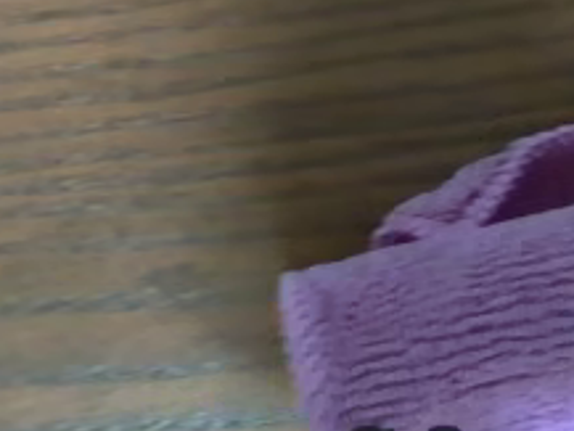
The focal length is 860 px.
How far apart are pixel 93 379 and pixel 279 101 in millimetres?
61

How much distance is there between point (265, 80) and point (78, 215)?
0.043m

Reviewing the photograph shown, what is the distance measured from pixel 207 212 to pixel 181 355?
26 millimetres

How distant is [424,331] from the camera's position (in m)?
0.128

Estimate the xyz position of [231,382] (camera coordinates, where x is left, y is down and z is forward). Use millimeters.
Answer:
(9, 30, 161)

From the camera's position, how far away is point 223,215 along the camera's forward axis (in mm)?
162

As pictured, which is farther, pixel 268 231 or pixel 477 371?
pixel 268 231

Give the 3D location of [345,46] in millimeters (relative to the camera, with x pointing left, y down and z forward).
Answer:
(-11, -32, 160)

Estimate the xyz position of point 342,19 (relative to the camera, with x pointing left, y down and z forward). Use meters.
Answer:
(-0.011, -0.037, 0.161)

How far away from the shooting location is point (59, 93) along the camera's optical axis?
0.166 metres

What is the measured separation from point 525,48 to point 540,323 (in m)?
0.057

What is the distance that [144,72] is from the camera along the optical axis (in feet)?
0.540

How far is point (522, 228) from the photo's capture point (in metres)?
0.129

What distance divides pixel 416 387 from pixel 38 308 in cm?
7.5

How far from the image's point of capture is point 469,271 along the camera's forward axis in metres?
0.128

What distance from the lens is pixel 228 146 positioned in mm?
162

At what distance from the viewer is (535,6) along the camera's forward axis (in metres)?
0.157

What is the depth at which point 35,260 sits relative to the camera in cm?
16.6
